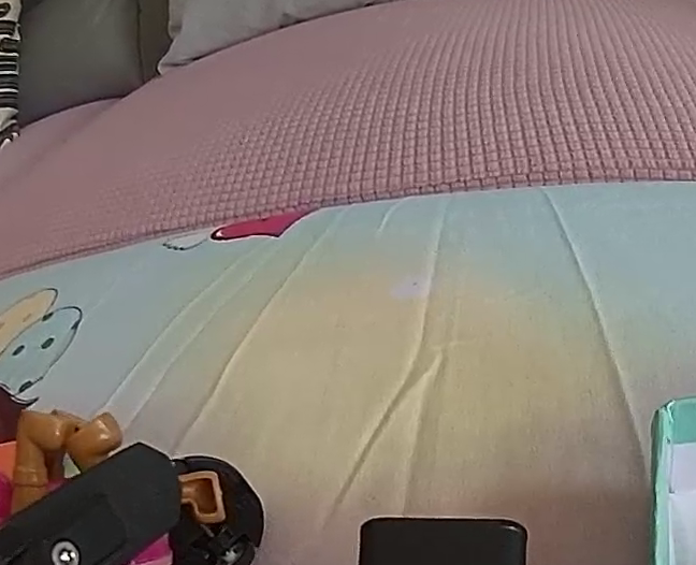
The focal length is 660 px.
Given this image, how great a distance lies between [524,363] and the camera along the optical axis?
0.19 metres

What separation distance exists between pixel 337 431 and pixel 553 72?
0.30 meters

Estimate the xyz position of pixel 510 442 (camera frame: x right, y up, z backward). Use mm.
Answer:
(43, -41, -166)

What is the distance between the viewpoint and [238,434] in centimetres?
20.3

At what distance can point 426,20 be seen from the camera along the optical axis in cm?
55.9

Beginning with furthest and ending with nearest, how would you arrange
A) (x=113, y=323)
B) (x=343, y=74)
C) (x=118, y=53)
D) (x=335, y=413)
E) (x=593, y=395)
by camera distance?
(x=118, y=53) → (x=343, y=74) → (x=113, y=323) → (x=335, y=413) → (x=593, y=395)

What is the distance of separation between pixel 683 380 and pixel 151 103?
60.1 centimetres

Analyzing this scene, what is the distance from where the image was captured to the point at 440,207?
0.28 m

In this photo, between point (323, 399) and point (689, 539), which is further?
point (323, 399)

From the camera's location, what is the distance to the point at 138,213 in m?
0.43

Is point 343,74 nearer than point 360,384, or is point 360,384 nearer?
point 360,384

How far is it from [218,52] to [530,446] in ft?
2.21

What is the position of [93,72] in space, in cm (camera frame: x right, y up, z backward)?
(-40.5, 35.9, -97.9)

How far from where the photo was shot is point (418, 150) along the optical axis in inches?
13.95

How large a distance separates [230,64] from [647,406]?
575 millimetres

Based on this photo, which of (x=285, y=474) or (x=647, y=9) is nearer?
(x=285, y=474)

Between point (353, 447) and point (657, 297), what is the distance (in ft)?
0.35

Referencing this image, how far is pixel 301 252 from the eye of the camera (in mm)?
280

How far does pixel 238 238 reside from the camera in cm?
31.5

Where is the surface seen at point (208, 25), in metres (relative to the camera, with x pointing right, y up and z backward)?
(-0.163, 0.306, -0.719)

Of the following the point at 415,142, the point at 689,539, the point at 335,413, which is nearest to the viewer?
the point at 689,539

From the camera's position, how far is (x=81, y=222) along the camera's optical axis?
459 mm
